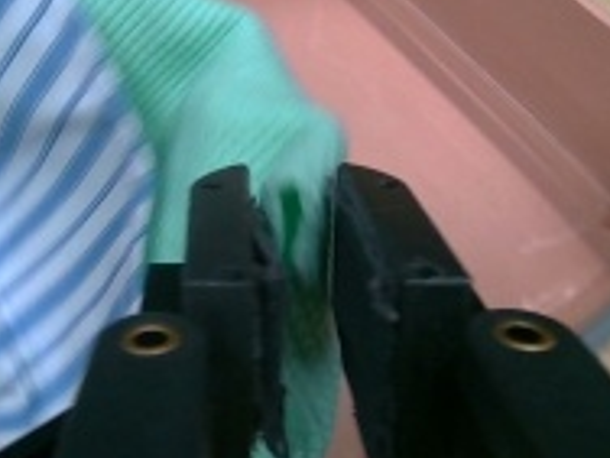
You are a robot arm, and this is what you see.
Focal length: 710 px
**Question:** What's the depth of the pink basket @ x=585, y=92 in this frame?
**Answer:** approximately 24.5 cm

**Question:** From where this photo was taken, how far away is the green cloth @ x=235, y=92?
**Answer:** approximately 12.7 cm

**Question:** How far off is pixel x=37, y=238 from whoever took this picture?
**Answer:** approximately 12.6 cm

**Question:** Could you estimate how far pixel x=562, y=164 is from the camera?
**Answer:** approximately 25.7 cm

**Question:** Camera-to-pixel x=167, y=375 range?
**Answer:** approximately 6.4 cm

